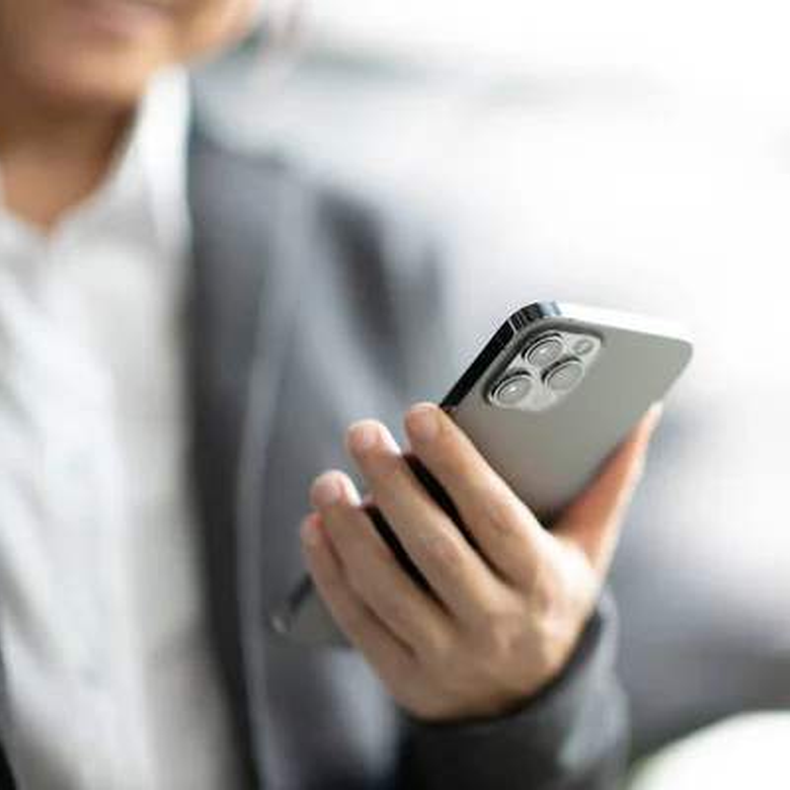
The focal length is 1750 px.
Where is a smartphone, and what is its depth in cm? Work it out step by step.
Position in the image: (538, 413)
Endpoints: (277, 631), (660, 318)
Size in pixels = sqrt((660 - 277)^2 + (631 - 318)^2) = 495 px
Actual size ≈ 13.3 cm
Depth = focal length * actual size / size in pixels = 1750 * 13.3 / 495 = 47.0 cm
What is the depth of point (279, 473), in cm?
60.1
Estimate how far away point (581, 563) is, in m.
0.499
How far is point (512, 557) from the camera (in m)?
0.472
